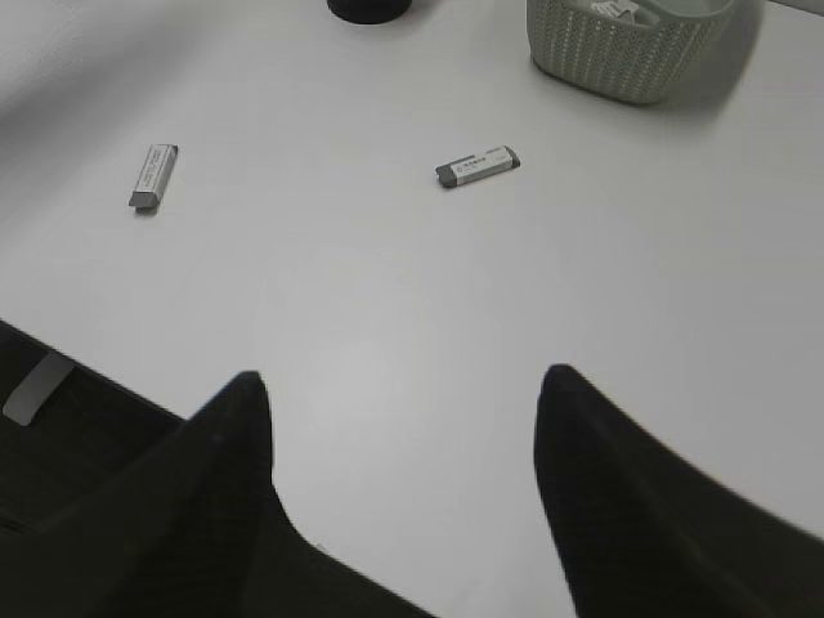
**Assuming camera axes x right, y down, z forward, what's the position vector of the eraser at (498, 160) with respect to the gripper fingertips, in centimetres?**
(6.2, -11.5, 33.2)

